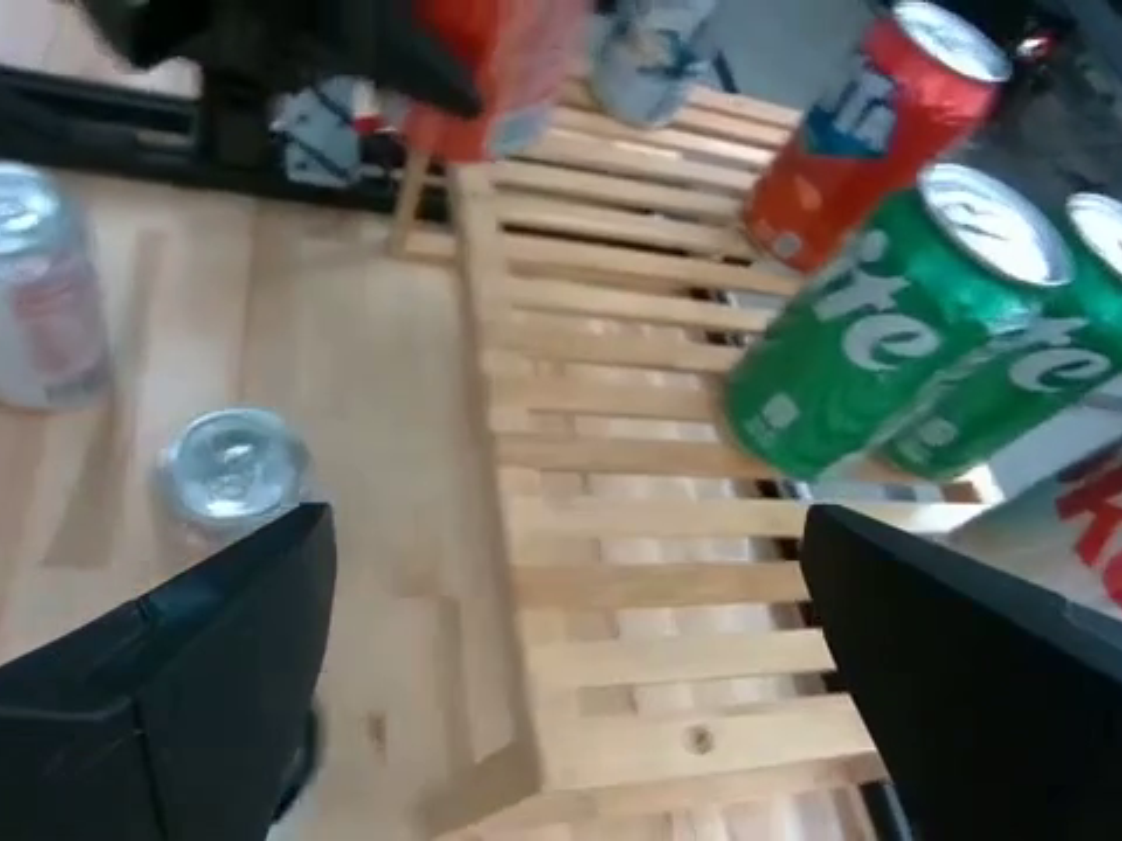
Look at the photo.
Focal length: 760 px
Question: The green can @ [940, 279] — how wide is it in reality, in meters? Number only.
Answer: 0.049

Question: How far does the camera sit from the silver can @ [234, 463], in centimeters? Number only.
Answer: 29.8

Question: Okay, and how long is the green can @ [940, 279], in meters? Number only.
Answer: 0.125

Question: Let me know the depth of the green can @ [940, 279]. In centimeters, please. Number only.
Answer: 23.1

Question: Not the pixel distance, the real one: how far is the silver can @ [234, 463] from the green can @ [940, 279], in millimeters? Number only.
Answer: 257

